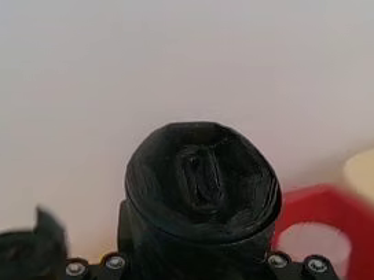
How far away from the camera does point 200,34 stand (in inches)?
16.10

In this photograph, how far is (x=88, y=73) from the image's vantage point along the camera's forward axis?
14.85 inches

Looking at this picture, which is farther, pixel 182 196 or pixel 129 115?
pixel 129 115

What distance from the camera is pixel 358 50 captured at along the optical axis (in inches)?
19.32

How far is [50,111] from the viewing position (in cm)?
37.4

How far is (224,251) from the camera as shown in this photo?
0.142m

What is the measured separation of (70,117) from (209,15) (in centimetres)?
12.7

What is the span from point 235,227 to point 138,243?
29mm

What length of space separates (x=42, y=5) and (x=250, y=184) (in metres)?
0.243

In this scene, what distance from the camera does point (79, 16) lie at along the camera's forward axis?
0.359 meters

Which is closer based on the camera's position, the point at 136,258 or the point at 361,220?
the point at 136,258

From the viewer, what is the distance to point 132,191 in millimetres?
148

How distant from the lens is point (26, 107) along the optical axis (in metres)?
0.365

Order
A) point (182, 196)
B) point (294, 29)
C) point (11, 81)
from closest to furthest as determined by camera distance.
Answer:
point (182, 196)
point (11, 81)
point (294, 29)

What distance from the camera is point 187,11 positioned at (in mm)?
396

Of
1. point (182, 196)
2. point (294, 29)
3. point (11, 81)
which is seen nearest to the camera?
point (182, 196)

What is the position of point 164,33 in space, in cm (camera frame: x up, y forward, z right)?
(7.6, 39.4, -1.6)

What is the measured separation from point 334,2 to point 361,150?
161mm

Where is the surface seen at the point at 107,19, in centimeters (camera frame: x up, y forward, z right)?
(8.1, 36.9, -5.3)

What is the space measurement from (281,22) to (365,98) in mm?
133

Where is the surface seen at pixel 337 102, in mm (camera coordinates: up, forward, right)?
(35, 504, 139)

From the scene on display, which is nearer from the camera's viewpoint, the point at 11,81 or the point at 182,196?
the point at 182,196

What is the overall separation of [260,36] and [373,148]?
17.4 cm
